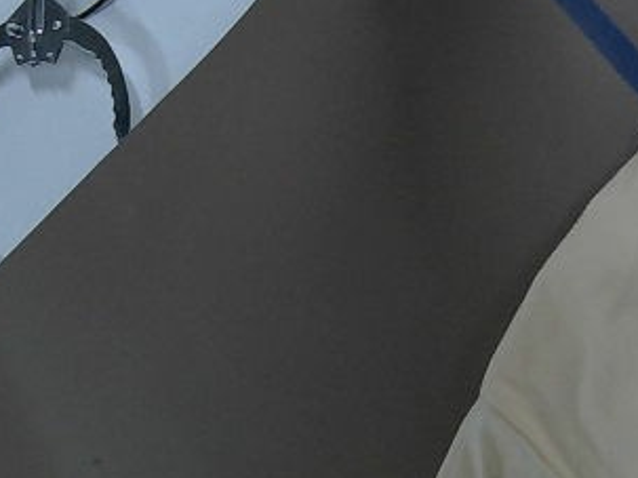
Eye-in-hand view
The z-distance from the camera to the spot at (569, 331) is 0.35 metres.
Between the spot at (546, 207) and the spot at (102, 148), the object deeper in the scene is the spot at (102, 148).
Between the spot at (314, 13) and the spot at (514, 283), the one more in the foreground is the spot at (514, 283).
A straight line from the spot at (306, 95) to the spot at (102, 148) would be 0.22 metres long.
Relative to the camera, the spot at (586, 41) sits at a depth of 0.36 metres.
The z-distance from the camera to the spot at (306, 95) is 0.42 metres.
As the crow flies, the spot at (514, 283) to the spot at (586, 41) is 0.09 metres.
